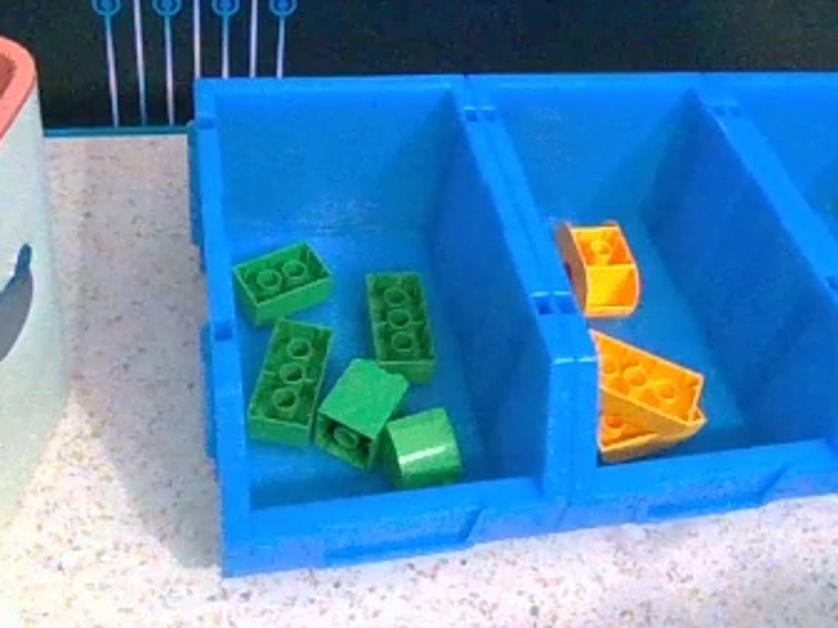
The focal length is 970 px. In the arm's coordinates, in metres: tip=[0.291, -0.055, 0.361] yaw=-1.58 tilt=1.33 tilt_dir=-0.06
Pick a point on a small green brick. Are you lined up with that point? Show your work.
Small green brick: pixel (367, 394)
Where the gripper would land if lowered straight down: below the image
Offset right in the image ≈ 0.016 m
Offset up in the image ≈ 0.250 m
Image right, in the arm's axes = (cos(yaw), sin(yaw)) = (cos(-1.58), sin(-1.58)) = (-0.009, -1.000)
Image up, in the arm's axes = (-sin(yaw), cos(yaw)) = (1.000, -0.009)
Move = offset right * image right + offset up * image up = 0.016 * (-0.009, -1.000) + 0.250 * (1.000, -0.009) = (0.250, -0.018) m
Goal = tip + move = (0.291, -0.055) + (0.250, -0.018) = (0.541, -0.073) m
Length of the move = sqrt(0.250^2 + (-0.018)^2) = 0.251 m
Lined up (within 0.02 m)? 0.251 >= 0.02, so no
